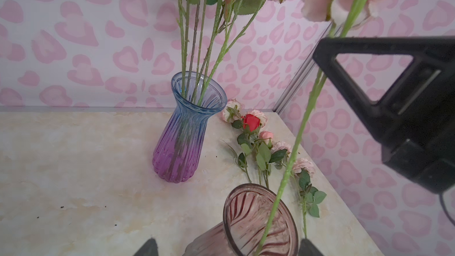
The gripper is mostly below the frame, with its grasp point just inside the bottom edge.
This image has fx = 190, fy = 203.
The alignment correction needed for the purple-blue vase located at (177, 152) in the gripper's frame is 9.9 cm to the left and 11.8 cm down.
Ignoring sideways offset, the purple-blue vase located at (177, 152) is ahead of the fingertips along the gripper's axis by 29.1 cm.
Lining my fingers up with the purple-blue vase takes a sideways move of 9.9 cm to the left.
